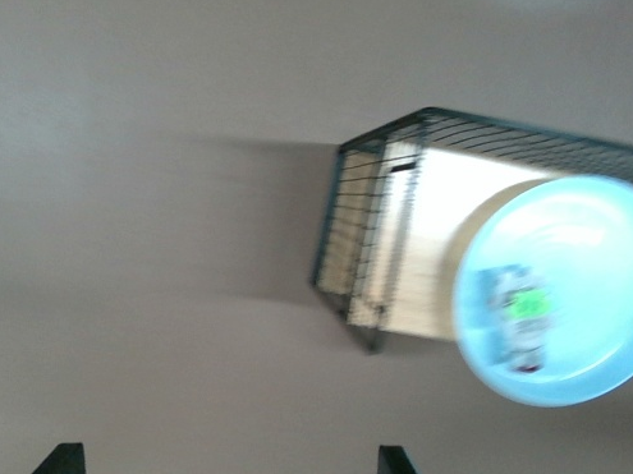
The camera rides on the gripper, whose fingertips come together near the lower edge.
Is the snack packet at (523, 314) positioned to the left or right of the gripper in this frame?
right
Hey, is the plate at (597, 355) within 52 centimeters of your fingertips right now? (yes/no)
yes
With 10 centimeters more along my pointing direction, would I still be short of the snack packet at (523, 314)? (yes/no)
yes
